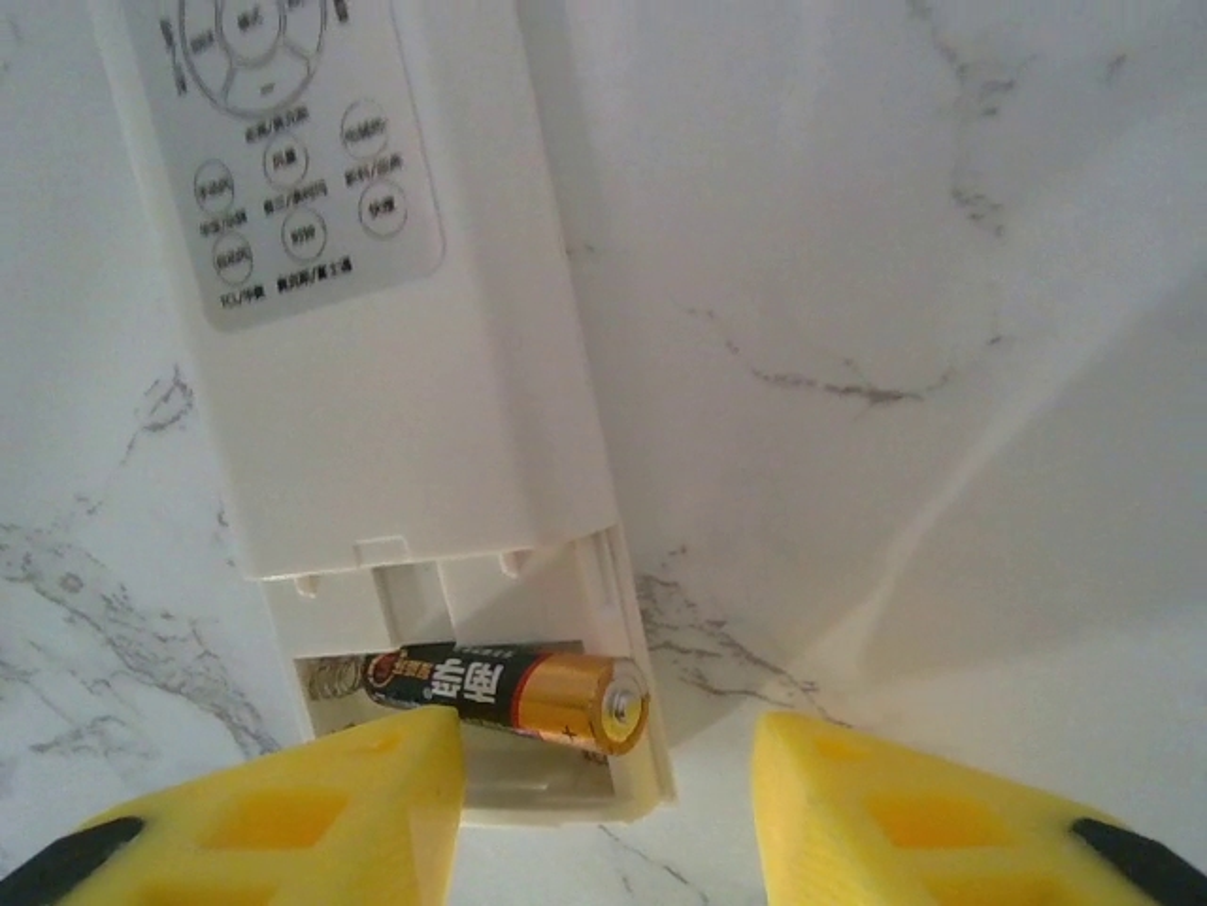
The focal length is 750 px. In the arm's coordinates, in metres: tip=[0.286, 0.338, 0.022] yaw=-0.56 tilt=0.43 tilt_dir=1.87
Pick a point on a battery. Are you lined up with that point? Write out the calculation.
Battery: pixel (585, 703)
Where the gripper would land: (607, 746)
Gap right in the image: about 0.000 m
Gap up in the image: about 0.011 m
Image right, in the arm's axes = (cos(yaw), sin(yaw)) = (cos(-0.56), sin(-0.56)) = (0.847, -0.531)
Image up, in the arm's axes = (-sin(yaw), cos(yaw)) = (0.531, 0.847)
Move = gap right * image right + gap up * image up = 0.000 * (0.847, -0.531) + 0.011 * (0.531, 0.847) = (0.006, 0.009) m
Target = tip + move = (0.286, 0.338) + (0.006, 0.009) = (0.292, 0.347) m
Length of the move = sqrt(0.006^2 + 0.009^2) = 0.011 m
Lined up (within 0.02 m)? 0.011 < 0.02, so yes
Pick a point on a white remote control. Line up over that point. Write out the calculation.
White remote control: pixel (278, 99)
Where the gripper would land: (607, 746)
Gap right in the image: about -0.037 m
Gap up in the image: about 0.077 m
Image right, in the arm's axes = (cos(yaw), sin(yaw)) = (cos(-0.56), sin(-0.56)) = (0.847, -0.531)
Image up, in the arm's axes = (-sin(yaw), cos(yaw)) = (0.531, 0.847)
Move = gap right * image right + gap up * image up = -0.037 * (0.847, -0.531) + 0.077 * (0.531, 0.847) = (0.010, 0.085) m
Target = tip + move = (0.286, 0.338) + (0.010, 0.085) = (0.296, 0.423) m
Length of the move = sqrt(0.010^2 + 0.085^2) = 0.086 m
Lined up already (within 0.02 m)? 0.086 >= 0.02, so no
